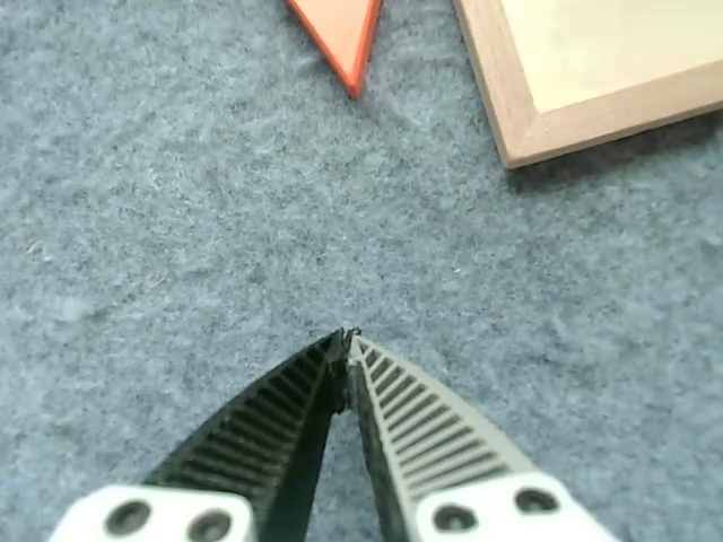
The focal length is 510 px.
Can you tell how far the spot at [597, 116] is from the camera? Use centimetres. A rough figure will do.

12

Can you tell how far the spot at [104, 181] is from the camera? Use centimetres. A rough figure will do.

15

Can you tell how far the spot at [9, 507] is from the camera? Use centimetres. A rough figure will do.

14

Can you tell how far the spot at [244, 194] is from the camera? Use centimetres. A rough figure will do.

14

Can you tell how far the spot at [489, 270] is from the camera? Use centimetres. A rough figure will do.

13

Can you tell how far the spot at [171, 49] is from the camera? Use centimetres. A rough figure will do.

15

what depth is the spot at [714, 524] at
Use centimetres. A rough figure will do.

12

